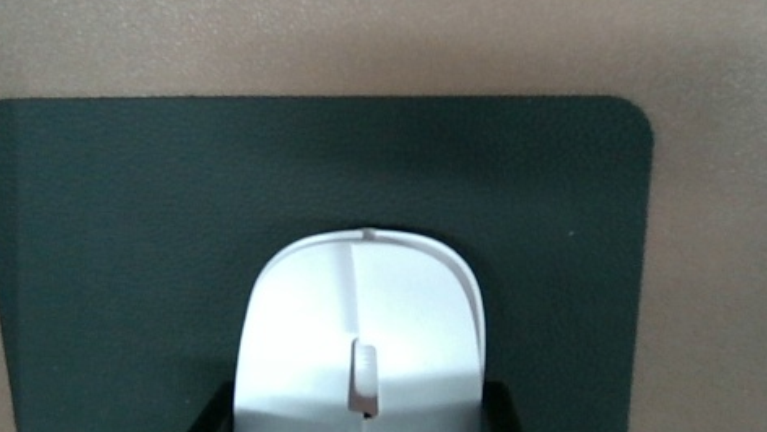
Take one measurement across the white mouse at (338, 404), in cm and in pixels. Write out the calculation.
Real size ~ 5.5 cm
Edge pixels: (234, 403), (479, 406)
Size in pixels = sqrt((479 - 234)**2 + (406 - 403)**2) = 245 px
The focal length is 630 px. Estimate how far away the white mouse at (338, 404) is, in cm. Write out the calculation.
Distance from the camera = focal length * real size / size in pixels = 630 * 5.5 / 245 = 14.1 cm
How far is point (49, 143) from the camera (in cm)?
14.9
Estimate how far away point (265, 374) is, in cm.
14.0
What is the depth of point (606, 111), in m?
0.15
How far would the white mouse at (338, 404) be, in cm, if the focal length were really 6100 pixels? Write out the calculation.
Distance from the camera = focal length * real size / size in pixels = 6100 * 5.5 / 245 = 136.9 cm
